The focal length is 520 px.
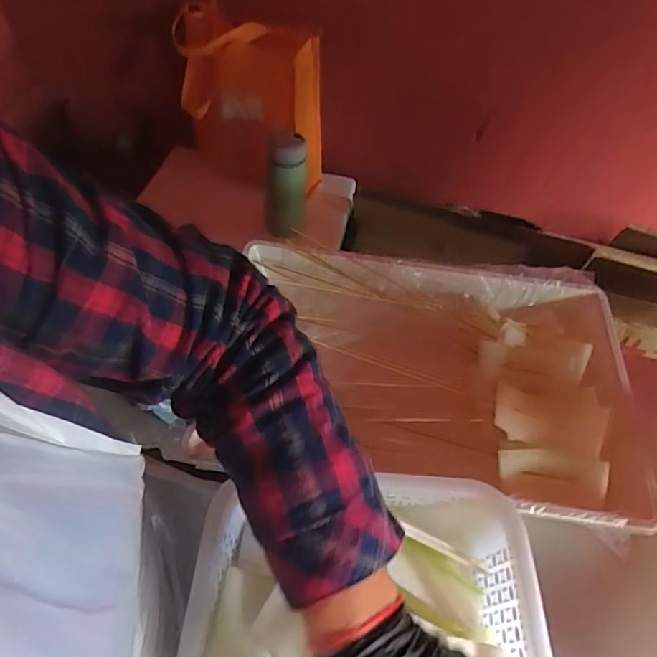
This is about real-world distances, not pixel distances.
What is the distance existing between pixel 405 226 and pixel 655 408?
51.7 cm

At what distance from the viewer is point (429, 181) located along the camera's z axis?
3.777ft

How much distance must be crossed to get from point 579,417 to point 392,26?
0.529 metres

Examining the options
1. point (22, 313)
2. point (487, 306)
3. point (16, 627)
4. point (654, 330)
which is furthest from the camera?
point (654, 330)

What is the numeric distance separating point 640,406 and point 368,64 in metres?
0.619

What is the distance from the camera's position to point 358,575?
10.41 inches

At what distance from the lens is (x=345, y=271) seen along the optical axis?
0.559 meters

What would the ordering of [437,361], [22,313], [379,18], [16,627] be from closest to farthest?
[16,627] → [22,313] → [437,361] → [379,18]

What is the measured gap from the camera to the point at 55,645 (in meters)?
0.200

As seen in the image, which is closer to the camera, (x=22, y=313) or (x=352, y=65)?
(x=22, y=313)

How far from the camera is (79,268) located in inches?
9.07

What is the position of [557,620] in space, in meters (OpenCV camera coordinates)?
(0.184, 0.235, 0.415)

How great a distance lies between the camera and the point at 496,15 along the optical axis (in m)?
0.603

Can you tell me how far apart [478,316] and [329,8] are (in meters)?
0.442

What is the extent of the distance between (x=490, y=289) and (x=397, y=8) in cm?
34.3

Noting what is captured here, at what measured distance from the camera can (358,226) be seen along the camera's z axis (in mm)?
963

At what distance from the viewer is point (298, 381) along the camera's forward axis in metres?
0.302

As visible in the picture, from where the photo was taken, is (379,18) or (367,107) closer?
(379,18)

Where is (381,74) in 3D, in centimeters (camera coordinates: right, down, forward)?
(8.6, -41.0, 83.2)

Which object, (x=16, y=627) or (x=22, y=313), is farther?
(x=22, y=313)

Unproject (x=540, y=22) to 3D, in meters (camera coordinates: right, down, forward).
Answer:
(0.251, -0.362, 0.609)

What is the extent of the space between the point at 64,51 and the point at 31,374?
3.258ft

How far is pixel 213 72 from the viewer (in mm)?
787
